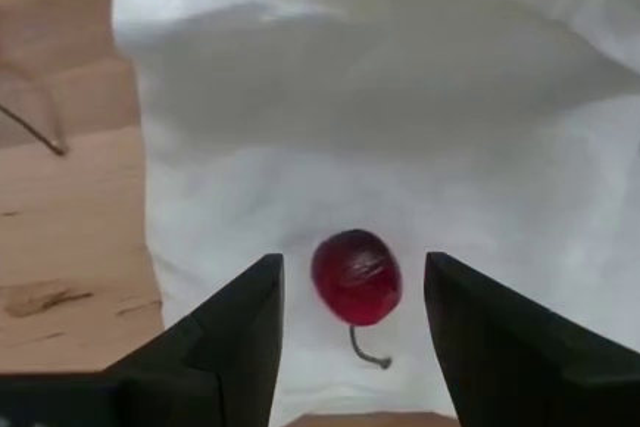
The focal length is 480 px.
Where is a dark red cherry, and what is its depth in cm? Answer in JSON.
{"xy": [353, 276], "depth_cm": 11.7}
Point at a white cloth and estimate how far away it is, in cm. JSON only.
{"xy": [453, 146], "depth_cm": 11.6}
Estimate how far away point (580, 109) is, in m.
0.113
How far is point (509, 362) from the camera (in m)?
0.068
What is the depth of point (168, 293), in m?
0.140
